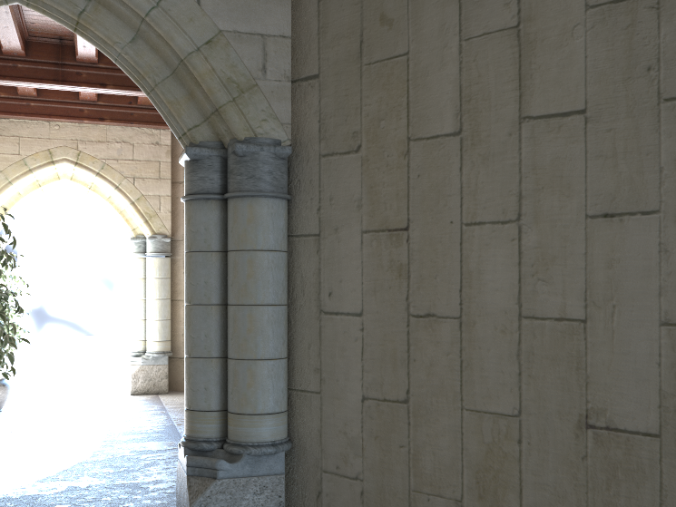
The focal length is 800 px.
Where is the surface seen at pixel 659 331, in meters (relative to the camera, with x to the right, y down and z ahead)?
(0.98, 0.24, 2.40)

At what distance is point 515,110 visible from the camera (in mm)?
2800

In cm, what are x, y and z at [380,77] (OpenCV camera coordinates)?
(17, -70, 326)

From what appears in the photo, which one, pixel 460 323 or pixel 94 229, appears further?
pixel 94 229

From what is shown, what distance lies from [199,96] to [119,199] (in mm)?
5811

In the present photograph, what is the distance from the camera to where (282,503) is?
3.40 meters

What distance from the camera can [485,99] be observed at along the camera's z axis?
114 inches

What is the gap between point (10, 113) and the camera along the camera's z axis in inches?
337

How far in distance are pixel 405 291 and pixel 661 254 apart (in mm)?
1027

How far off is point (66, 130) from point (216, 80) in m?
5.92

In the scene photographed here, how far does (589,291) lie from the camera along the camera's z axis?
257cm

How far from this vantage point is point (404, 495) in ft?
10.1

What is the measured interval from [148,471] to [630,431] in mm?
3403

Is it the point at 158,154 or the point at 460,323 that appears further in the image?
the point at 158,154

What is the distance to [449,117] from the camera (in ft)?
9.86

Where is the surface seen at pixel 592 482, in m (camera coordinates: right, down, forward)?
(0.83, 0.74, 2.52)

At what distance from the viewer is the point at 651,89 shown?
8.05ft

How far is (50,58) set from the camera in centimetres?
727

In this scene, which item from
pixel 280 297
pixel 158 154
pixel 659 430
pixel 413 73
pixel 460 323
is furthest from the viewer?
pixel 158 154

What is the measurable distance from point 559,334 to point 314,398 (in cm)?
123

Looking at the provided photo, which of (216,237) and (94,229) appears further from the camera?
(94,229)

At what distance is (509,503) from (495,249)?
90 centimetres

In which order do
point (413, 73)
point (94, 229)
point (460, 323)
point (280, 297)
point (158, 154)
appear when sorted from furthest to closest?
point (94, 229) > point (158, 154) > point (280, 297) > point (413, 73) > point (460, 323)
